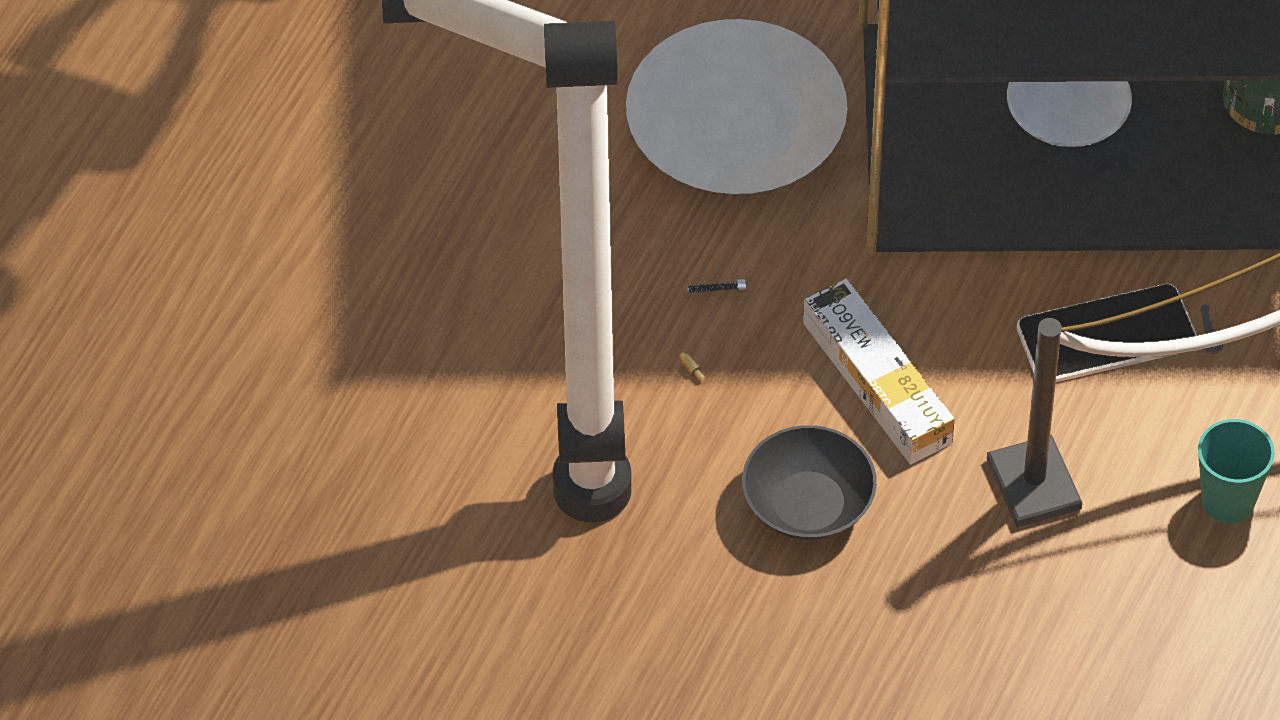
Looking at this photo, what's the depth of the plate located at (x=736, y=106)?
Answer:
about 4.88m
What's the camera's distance to the cup located at (x=1233, y=468)?
Answer:
about 4.63m
does the box located at (x=878, y=371) exceed 10m in distance from the camera
(Y/N)
Answer:
N
distance camera the point at (x=433, y=13)
Answer:
about 4.44m
The point at (x=767, y=360) — depth?
Answer:
about 4.72m
Give me the range from the camera to the point at (x=450, y=312).
Answer:
about 4.75m
